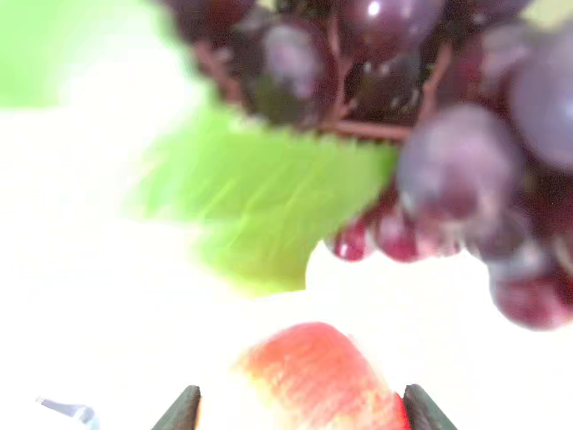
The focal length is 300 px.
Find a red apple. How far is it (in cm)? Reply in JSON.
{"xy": [304, 417], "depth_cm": 7.1}
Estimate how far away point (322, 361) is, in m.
0.078
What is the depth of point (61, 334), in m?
0.224
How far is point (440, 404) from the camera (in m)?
0.174
